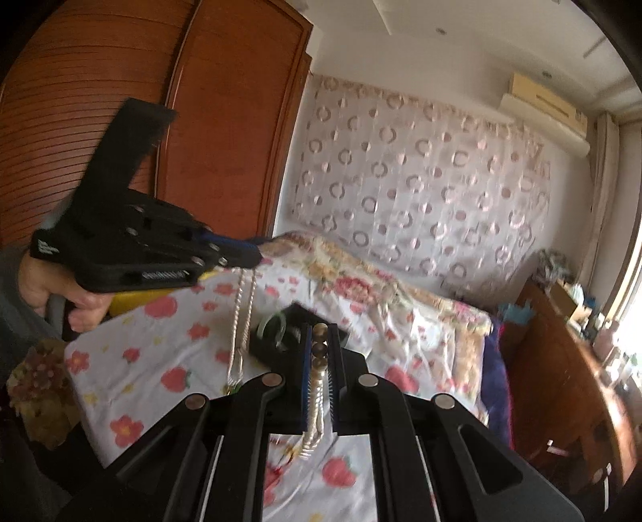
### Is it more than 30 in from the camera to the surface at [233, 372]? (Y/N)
N

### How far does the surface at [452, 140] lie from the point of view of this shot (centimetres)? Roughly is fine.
About 157 cm.

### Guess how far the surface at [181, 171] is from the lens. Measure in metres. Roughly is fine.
Its depth is about 0.81 m.

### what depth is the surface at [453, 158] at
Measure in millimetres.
Maybe 1616 mm.

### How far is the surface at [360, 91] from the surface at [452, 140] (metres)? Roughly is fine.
approx 0.90 m

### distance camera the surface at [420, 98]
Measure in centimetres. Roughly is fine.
It's 154 cm away.

